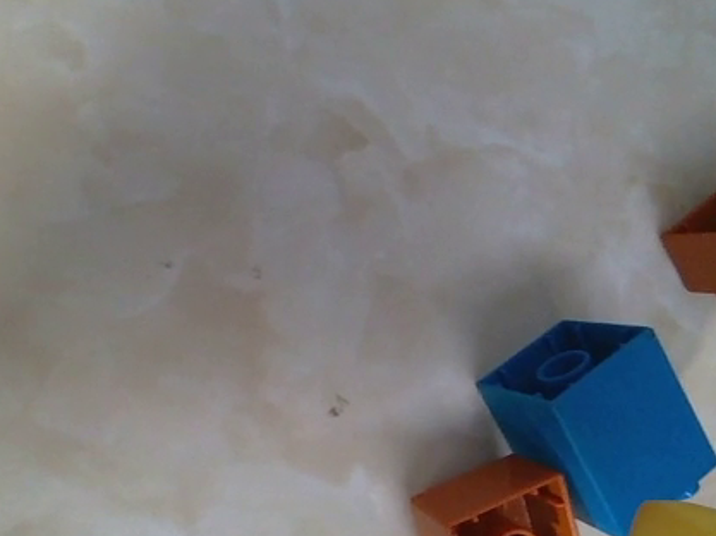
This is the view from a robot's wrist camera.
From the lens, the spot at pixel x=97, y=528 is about 14.5 cm away.
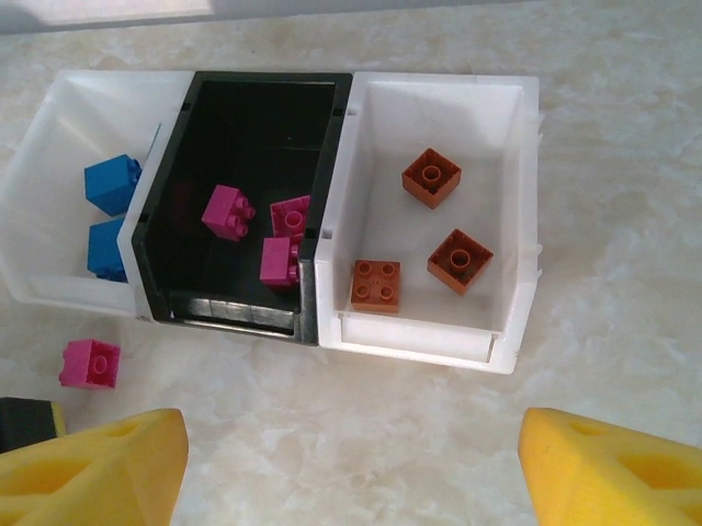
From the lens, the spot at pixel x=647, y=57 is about 35.7 cm away.
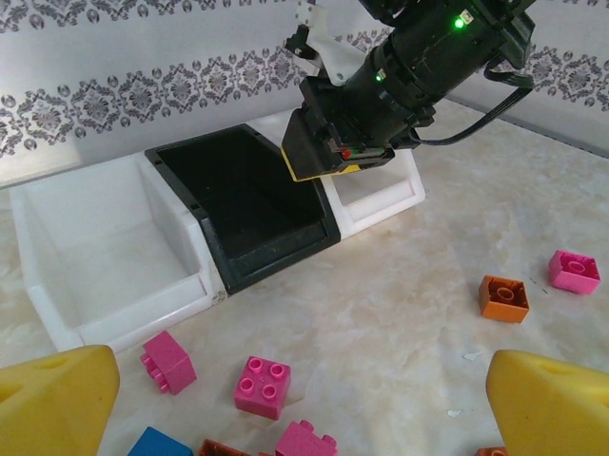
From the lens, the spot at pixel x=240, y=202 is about 44.4 cm away.
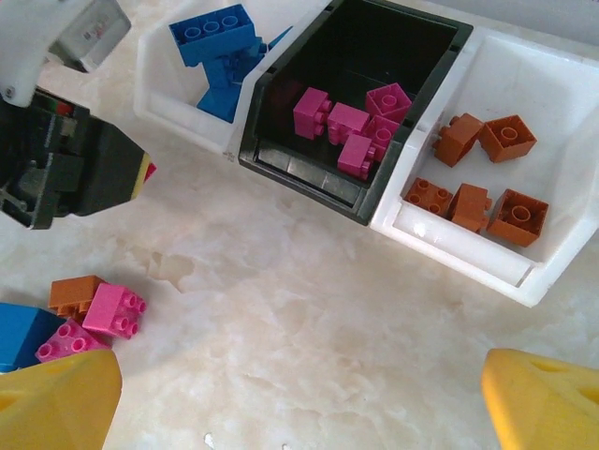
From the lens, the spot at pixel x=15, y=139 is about 18.2 cm away.
